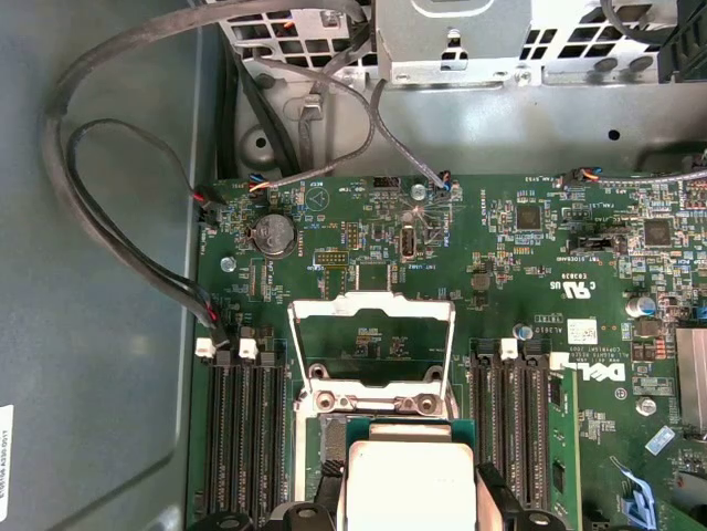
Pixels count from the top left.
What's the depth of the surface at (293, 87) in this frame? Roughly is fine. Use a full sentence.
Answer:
Along the camera's viewing axis, the surface at (293, 87) is 246 millimeters out.
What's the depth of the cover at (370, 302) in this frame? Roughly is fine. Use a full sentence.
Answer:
Along the camera's viewing axis, the cover at (370, 302) is 158 millimeters out.
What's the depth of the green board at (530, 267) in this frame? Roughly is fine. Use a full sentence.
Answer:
Along the camera's viewing axis, the green board at (530, 267) is 205 millimeters out.
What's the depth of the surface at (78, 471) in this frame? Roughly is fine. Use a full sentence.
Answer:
Along the camera's viewing axis, the surface at (78, 471) is 142 millimeters out.
